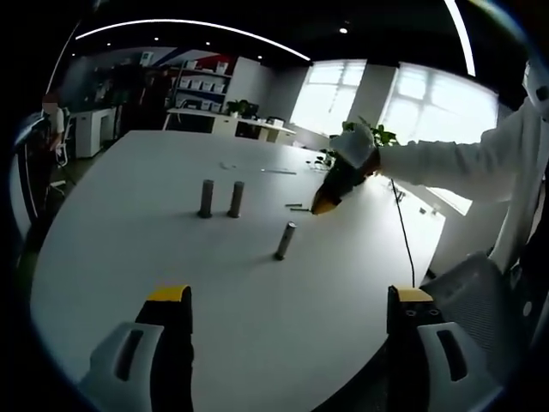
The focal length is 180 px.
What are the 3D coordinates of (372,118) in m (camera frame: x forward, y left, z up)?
(2.358, -1.356, 1.424)

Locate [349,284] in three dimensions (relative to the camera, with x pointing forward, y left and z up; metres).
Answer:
(0.263, -0.102, -0.120)

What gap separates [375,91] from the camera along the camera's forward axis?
2.224 metres

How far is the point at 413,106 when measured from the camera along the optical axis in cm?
183.2

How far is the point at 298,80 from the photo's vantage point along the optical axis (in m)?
3.795

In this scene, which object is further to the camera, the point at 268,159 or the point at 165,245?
the point at 268,159

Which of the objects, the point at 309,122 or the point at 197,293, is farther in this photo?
the point at 309,122

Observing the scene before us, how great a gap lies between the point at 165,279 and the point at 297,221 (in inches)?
10.99

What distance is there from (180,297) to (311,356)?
153 mm

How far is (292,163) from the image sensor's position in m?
0.838

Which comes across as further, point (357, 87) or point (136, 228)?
point (357, 87)

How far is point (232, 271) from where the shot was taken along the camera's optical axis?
0.221 meters

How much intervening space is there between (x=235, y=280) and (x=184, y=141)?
2.392 ft

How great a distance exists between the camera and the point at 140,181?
0.314 meters

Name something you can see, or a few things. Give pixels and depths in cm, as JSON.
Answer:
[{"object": "pins", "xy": [285, 241], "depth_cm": 25.6}]

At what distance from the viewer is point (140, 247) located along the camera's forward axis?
0.614 feet

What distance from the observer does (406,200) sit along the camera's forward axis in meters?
1.114

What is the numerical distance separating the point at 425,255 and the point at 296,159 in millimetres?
768
